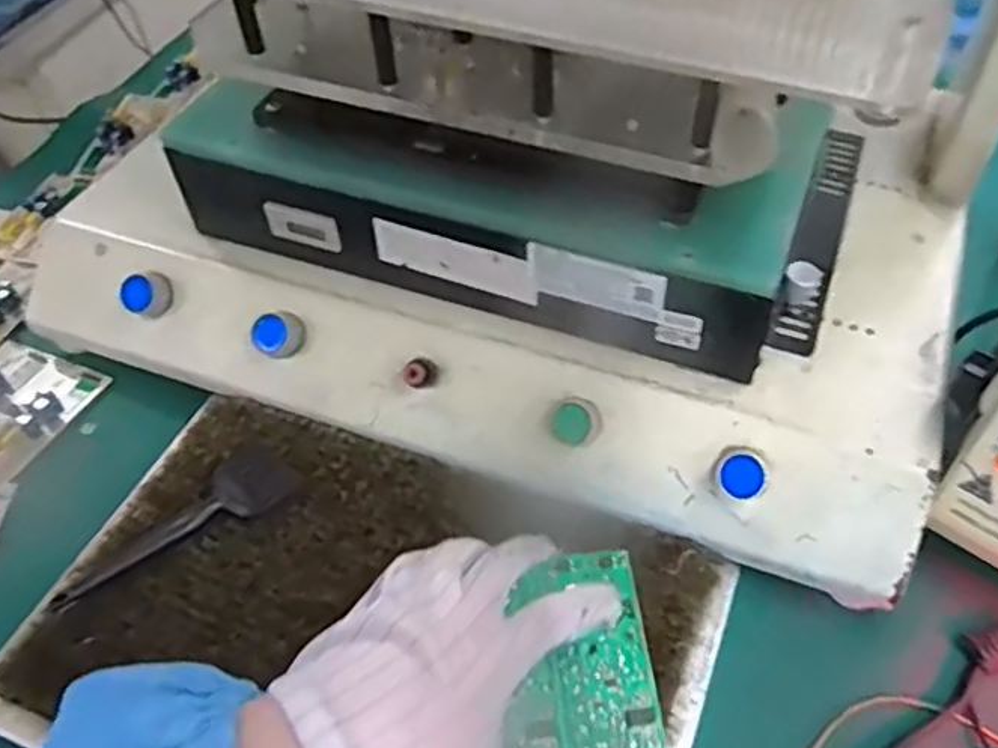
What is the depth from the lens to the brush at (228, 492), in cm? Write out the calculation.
Edges: (51, 612), (274, 453)
True size parallel to the image plane ≈ 16.1 cm
Apparent size = √((274 - 51)² + (612 - 453)²) = 274 px
Focal length ≈ 840 px
Distance from the camera = focal length · true size / apparent size = 840 · 16.1 / 274 = 49.4 cm
